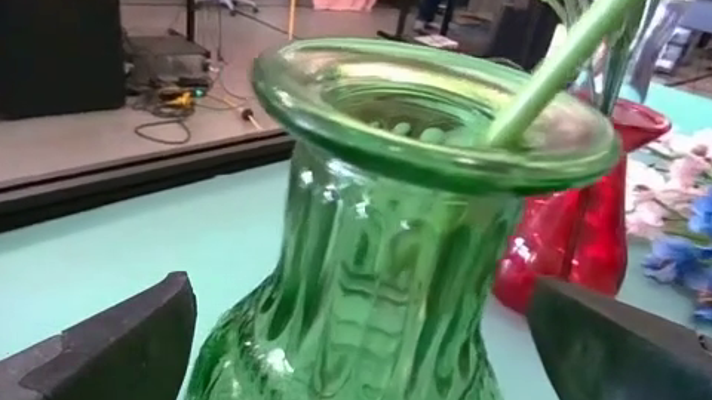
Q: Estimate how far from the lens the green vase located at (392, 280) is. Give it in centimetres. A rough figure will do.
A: 7 cm
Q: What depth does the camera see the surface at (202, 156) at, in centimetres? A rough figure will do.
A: 29 cm
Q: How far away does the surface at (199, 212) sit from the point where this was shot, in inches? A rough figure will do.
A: 10 in
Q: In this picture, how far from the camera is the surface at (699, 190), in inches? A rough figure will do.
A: 13 in
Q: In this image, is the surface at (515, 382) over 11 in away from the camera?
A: No
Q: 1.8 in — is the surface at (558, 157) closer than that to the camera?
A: No
